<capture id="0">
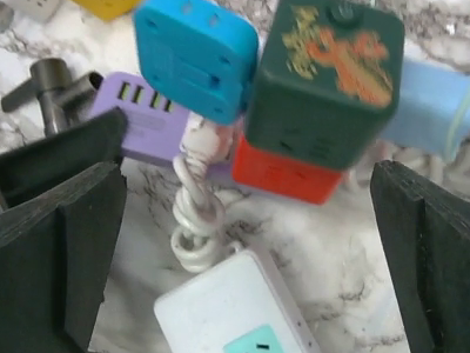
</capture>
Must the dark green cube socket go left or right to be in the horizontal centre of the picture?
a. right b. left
b. left

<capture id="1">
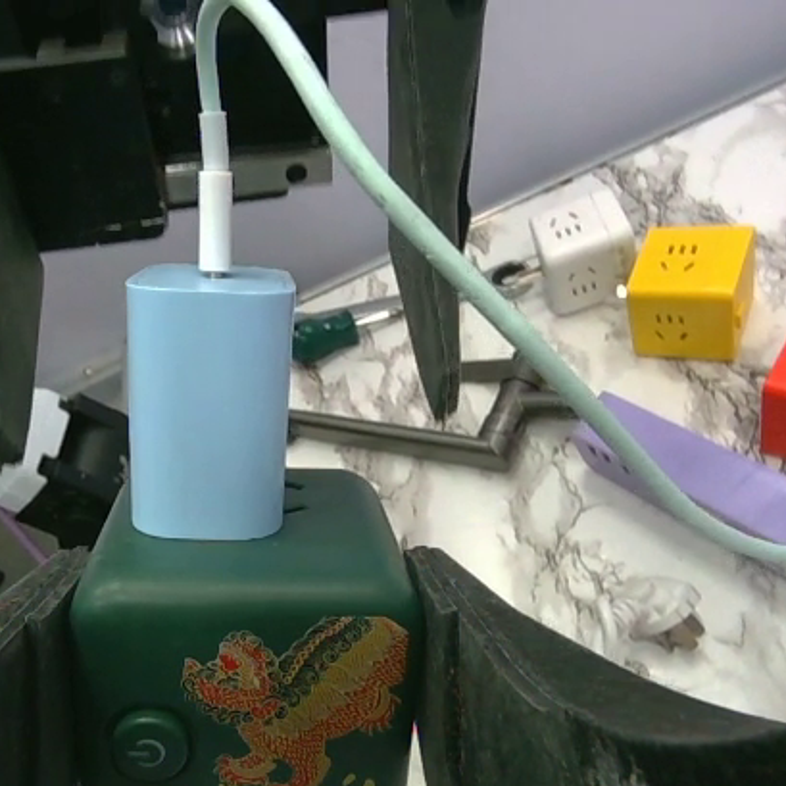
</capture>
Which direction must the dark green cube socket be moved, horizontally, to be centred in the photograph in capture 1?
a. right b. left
a. right

